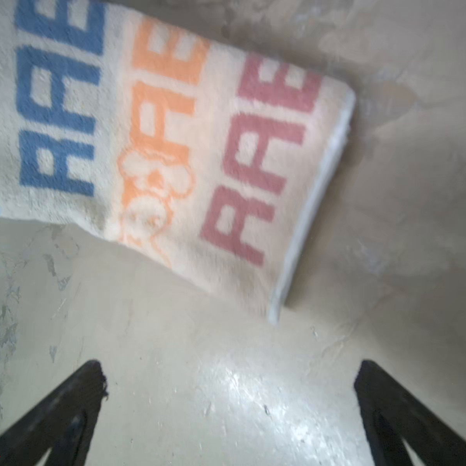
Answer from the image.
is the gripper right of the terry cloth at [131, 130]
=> Yes
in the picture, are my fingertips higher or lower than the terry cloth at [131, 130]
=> Lower
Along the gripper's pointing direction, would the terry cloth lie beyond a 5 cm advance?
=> Yes
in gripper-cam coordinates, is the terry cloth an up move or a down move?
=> up
